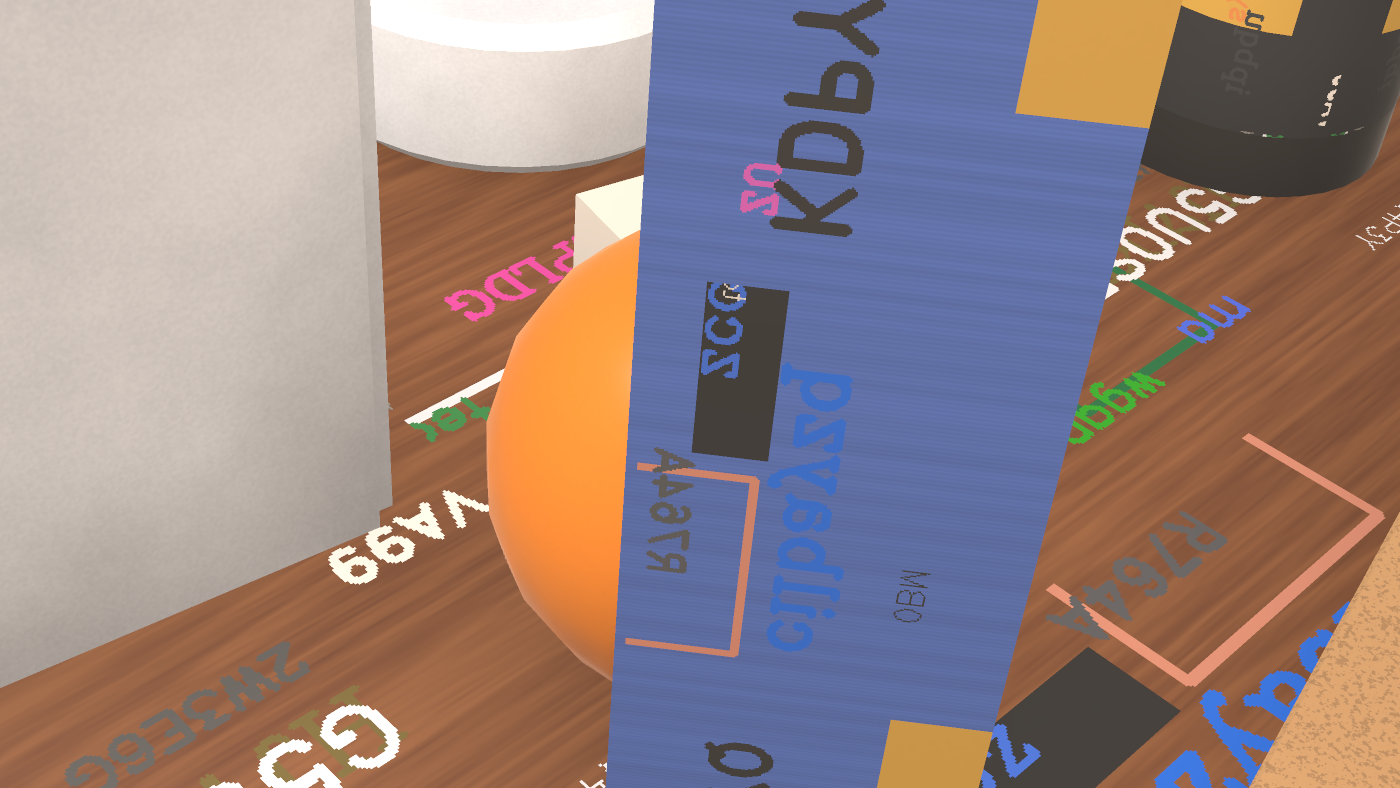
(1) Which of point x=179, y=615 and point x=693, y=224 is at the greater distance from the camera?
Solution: Point x=179, y=615
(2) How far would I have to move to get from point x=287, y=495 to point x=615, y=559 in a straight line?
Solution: 71 millimetres
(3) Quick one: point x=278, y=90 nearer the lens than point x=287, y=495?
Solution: Yes
